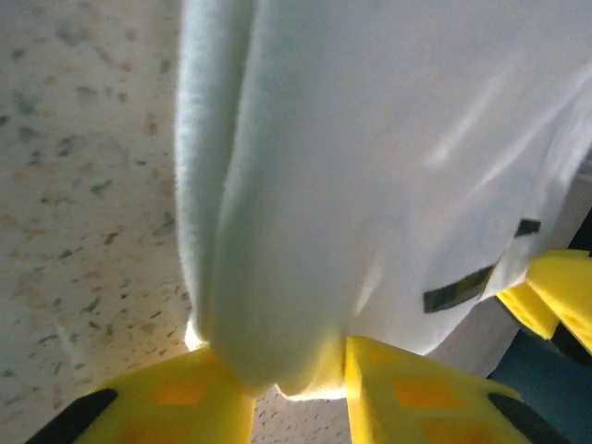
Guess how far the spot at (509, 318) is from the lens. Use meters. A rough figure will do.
0.42 m or so.
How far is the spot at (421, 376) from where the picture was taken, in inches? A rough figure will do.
Approximately 3 in.
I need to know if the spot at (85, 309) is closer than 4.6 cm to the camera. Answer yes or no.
No.
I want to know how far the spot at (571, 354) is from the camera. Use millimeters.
212 mm from the camera.
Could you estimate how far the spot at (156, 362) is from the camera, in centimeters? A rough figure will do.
Approximately 8 cm.
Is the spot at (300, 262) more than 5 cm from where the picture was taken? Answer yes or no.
Yes.
